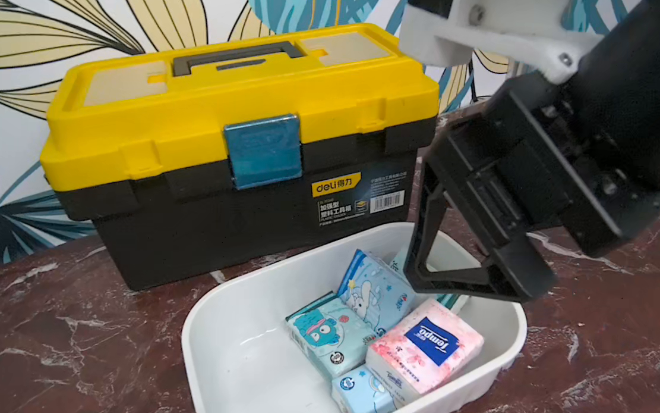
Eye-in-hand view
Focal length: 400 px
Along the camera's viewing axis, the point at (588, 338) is 35.2 centimeters out.
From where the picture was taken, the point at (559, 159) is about 14.3 centimeters away.
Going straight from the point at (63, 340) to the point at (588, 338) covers 49.3 centimeters.
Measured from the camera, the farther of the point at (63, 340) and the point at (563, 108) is the point at (63, 340).
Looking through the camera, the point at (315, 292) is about 37.4 centimeters away.
